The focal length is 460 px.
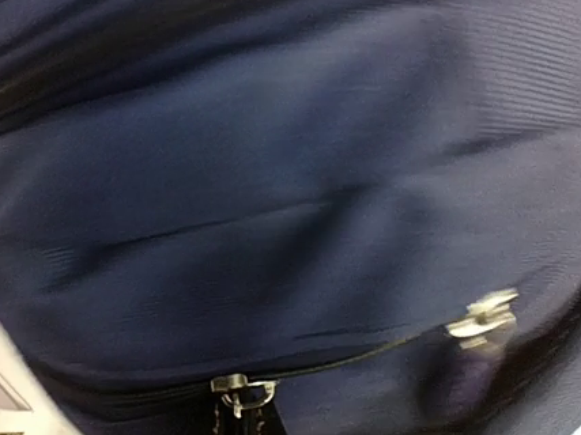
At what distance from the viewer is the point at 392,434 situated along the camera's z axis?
0.114m

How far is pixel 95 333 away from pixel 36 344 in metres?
0.016

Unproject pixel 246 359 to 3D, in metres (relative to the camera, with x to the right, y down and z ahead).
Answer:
(-0.008, 0.029, 0.090)

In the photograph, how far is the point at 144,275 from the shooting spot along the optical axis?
0.087 meters

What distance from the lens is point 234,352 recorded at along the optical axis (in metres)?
0.089

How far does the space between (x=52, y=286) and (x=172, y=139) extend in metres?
0.039

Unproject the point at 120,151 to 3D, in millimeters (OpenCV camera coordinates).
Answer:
(-31, -12, 81)

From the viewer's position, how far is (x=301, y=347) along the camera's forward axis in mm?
93

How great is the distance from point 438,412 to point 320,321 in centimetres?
5.5

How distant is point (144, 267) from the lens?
0.287ft

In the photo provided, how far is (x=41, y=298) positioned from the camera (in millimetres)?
84

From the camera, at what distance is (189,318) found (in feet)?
0.288

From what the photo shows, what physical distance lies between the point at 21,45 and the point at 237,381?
77mm

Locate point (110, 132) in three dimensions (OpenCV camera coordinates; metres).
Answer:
(-0.033, -0.016, 0.081)

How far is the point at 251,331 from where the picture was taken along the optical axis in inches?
3.56

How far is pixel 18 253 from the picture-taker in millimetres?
85
